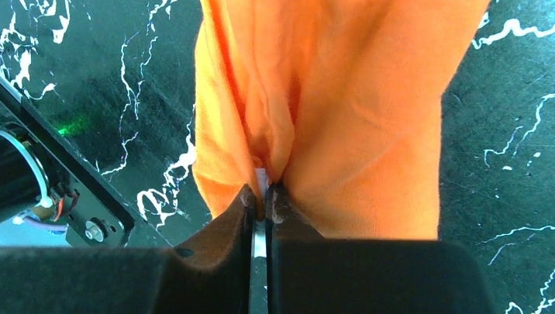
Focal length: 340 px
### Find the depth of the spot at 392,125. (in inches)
Around 3.9 inches.

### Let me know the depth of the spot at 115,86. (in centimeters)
About 18.9 centimeters.

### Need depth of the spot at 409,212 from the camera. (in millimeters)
Around 105 millimeters.

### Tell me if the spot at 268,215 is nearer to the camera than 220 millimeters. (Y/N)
Y

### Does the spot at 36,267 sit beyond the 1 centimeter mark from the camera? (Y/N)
Y

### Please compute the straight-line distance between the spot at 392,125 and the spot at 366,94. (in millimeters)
Approximately 12 millimeters.

